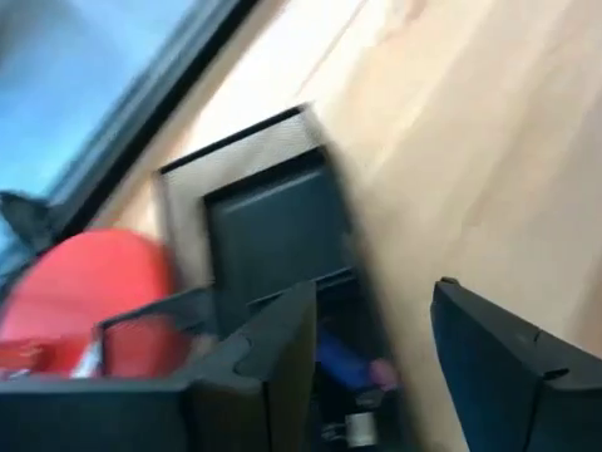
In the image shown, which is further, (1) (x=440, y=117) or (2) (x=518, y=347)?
(1) (x=440, y=117)

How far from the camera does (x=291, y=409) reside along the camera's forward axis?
2.94 inches

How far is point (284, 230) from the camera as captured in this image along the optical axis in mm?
267

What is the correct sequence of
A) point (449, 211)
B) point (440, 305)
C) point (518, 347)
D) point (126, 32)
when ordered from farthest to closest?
point (126, 32)
point (449, 211)
point (440, 305)
point (518, 347)

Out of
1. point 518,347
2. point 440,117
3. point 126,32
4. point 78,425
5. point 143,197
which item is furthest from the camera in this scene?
point 126,32

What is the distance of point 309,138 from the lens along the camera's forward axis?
289 mm

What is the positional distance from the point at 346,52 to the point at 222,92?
0.106m

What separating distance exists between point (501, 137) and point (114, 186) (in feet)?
0.963

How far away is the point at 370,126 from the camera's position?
274 mm

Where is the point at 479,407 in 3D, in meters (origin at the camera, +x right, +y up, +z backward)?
(0.035, -0.036, -0.076)

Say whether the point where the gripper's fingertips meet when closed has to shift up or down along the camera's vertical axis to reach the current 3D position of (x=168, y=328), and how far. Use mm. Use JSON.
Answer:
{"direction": "down", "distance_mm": 39}

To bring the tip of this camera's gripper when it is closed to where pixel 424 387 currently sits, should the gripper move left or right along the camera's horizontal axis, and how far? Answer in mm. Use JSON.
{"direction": "right", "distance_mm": 43}

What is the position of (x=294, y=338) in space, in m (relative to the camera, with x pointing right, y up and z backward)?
(-0.001, -0.020, -0.074)

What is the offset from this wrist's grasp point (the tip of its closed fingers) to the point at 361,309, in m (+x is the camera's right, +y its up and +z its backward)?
(0.013, -0.027, -0.120)

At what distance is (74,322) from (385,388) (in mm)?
201

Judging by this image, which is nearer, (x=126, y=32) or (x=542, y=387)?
(x=542, y=387)

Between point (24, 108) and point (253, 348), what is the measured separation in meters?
2.439

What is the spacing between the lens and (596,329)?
185 millimetres

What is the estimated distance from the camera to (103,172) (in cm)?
34.0

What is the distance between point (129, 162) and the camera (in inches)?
13.64

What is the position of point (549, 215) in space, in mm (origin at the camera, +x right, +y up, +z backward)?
(138, 6, -211)

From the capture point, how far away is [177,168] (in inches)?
12.82

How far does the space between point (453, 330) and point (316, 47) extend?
0.282 m

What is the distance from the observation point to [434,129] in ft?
0.836

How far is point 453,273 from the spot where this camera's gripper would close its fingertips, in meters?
0.130
